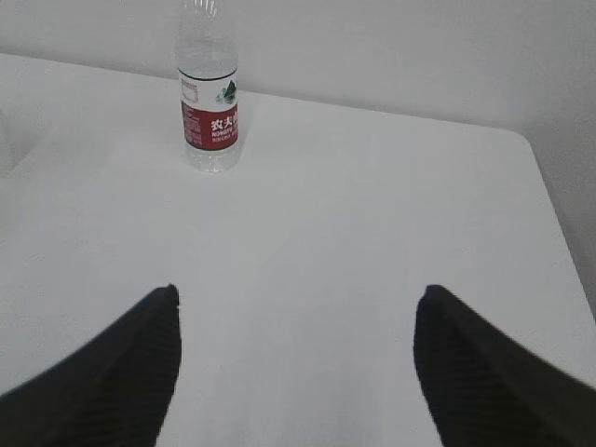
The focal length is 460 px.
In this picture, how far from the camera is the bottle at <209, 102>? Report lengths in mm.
480 mm
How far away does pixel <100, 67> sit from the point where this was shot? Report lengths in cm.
70.8 cm
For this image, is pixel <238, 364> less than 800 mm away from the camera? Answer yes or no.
Yes
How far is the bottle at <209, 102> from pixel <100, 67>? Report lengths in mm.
328 mm
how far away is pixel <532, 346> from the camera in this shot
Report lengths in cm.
41.1 cm
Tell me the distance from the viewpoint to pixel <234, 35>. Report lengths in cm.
64.4 cm
